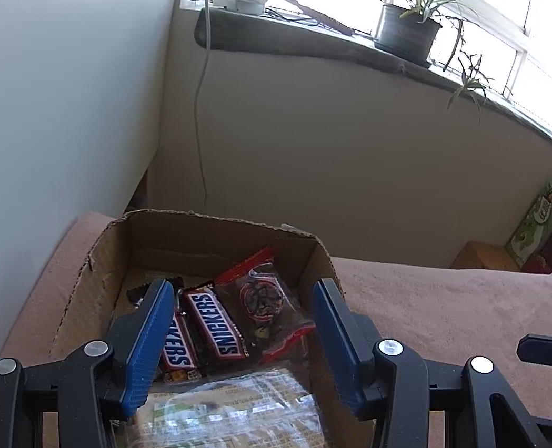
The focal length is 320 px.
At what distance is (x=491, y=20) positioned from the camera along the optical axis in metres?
1.131

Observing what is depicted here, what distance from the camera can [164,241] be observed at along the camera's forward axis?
10.04 inches

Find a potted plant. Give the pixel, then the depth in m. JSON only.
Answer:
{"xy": [408, 29], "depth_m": 0.578}

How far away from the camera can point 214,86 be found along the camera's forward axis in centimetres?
59.4

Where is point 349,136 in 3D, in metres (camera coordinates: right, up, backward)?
(0.165, 0.189, -0.683)

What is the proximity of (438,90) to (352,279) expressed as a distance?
55.2cm

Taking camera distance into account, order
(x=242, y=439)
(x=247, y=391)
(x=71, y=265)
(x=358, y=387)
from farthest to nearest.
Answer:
1. (x=71, y=265)
2. (x=247, y=391)
3. (x=242, y=439)
4. (x=358, y=387)

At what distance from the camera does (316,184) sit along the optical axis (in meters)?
0.747

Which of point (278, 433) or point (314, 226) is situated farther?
point (314, 226)

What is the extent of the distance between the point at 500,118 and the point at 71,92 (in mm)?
917

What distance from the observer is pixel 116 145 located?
0.398m

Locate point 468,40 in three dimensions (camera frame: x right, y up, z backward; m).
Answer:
(1.005, 0.891, -1.230)

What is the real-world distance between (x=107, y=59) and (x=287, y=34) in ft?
1.237

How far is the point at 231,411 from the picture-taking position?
158 millimetres

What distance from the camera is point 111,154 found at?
386mm

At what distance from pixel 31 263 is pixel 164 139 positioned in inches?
19.44

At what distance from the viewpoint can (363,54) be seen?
0.575 m

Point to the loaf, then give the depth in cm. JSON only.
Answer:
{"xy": [234, 437], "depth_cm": 14.3}

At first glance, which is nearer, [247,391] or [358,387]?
[358,387]
